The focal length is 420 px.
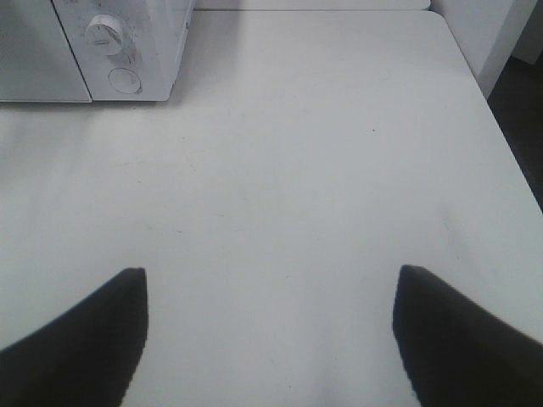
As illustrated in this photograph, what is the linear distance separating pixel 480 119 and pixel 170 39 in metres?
0.388

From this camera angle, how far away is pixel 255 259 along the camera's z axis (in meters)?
0.393

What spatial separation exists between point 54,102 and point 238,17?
310 millimetres

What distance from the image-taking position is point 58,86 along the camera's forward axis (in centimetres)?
50.0

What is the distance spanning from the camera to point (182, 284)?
0.376m

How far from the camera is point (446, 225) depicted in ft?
1.367

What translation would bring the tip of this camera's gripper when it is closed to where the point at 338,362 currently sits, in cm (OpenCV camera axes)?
(5.2, 10.6, 21.3)

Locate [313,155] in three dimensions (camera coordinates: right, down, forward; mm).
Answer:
(48, -35, 480)

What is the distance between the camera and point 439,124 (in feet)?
1.687

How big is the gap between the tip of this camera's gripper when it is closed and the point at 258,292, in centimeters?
25.8

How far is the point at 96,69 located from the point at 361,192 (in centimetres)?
32.4

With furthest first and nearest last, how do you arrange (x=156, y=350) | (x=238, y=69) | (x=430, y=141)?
(x=238, y=69) → (x=430, y=141) → (x=156, y=350)

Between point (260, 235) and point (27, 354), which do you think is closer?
point (27, 354)

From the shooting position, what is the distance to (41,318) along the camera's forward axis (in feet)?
1.171

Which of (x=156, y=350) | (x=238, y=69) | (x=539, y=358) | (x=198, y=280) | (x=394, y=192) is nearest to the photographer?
(x=539, y=358)

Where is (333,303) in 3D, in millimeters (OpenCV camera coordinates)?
(53, 100, 365)

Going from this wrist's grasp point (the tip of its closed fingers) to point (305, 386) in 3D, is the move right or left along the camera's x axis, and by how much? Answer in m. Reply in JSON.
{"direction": "right", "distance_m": 0.026}

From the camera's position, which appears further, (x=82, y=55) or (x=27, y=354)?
(x=82, y=55)

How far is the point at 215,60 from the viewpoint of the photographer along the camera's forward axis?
0.600 meters

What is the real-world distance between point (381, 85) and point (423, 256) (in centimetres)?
26.2

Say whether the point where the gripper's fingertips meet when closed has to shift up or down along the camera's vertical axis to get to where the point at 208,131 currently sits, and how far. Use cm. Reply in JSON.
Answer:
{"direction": "up", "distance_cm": 9.8}

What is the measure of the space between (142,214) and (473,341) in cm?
38.3

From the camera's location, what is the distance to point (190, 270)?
38.5cm

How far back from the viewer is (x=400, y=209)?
0.430 m

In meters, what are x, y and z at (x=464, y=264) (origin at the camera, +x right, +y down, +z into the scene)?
(0.176, 0.072, 0.389)

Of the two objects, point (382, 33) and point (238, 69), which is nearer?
point (238, 69)

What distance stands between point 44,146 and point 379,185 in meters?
0.378
